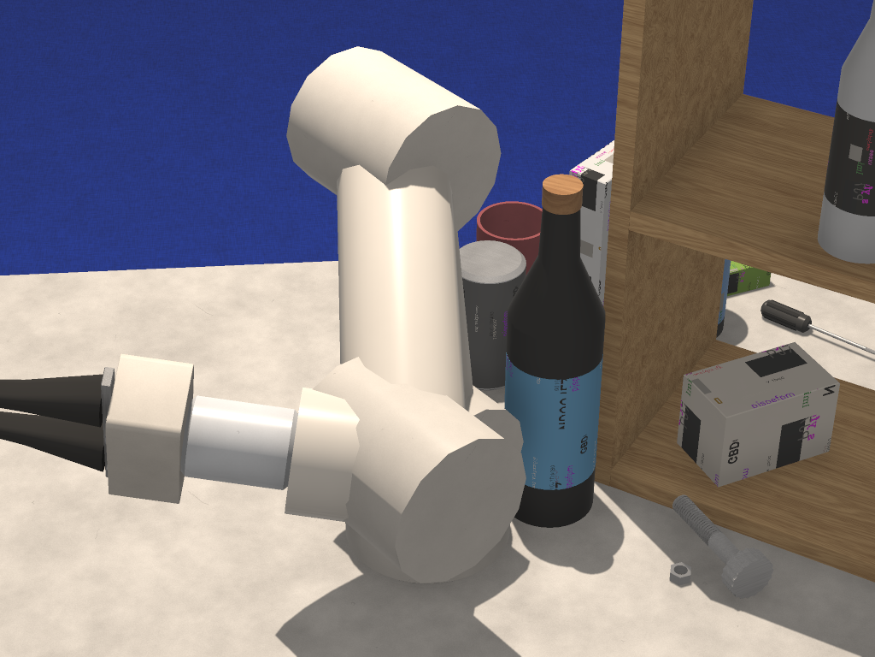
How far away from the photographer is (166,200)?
132.30 inches

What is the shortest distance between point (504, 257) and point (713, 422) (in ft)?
0.80

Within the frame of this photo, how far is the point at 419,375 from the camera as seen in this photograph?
1.14 meters

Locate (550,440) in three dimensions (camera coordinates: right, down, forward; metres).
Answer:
(0.089, 0.088, 1.464)

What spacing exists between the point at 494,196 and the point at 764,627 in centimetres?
201.5

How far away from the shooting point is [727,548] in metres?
1.46

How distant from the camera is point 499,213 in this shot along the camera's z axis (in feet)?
5.63

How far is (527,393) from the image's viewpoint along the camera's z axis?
1.45 meters

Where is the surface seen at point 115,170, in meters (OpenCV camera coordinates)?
(-0.596, -0.292, 3.447)

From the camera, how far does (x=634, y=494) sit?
1.55m

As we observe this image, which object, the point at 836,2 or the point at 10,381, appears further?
the point at 836,2

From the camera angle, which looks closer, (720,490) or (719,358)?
(720,490)

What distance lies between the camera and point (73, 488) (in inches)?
61.20

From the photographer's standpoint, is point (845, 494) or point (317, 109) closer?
point (317, 109)

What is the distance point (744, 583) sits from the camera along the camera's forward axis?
143.6 cm

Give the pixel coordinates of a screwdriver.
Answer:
(798,321)

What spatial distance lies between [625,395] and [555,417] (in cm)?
9.8

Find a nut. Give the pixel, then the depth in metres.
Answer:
(680, 570), 1.470 metres

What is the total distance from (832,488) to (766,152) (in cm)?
28.3
